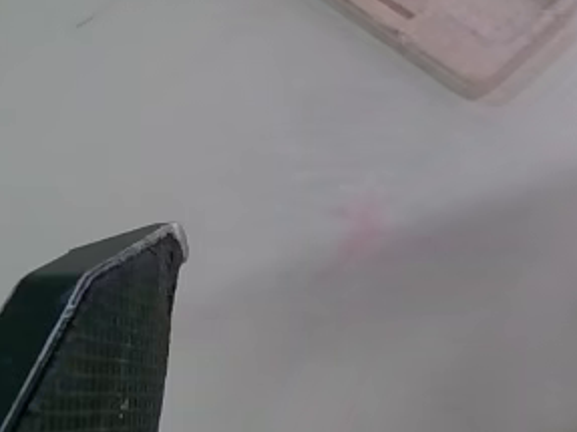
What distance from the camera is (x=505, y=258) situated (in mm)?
190

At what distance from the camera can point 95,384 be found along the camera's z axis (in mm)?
75

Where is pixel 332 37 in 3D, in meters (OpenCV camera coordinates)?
(0.014, -0.054, 0.238)

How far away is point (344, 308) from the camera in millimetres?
184

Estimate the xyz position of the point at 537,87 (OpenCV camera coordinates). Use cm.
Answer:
(7.2, -3.7, 22.2)

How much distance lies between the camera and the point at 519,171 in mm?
206

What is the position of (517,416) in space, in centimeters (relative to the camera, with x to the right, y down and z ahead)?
(4.9, 4.3, 16.6)

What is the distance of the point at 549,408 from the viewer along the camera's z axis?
0.17 meters

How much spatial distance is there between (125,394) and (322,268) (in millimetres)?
112

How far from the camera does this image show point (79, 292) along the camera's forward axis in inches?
3.01

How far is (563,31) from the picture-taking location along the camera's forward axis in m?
0.23

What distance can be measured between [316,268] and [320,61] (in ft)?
0.23

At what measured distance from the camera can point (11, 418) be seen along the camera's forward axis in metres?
0.06

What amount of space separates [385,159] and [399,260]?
32mm

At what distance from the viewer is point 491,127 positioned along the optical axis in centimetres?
21.5
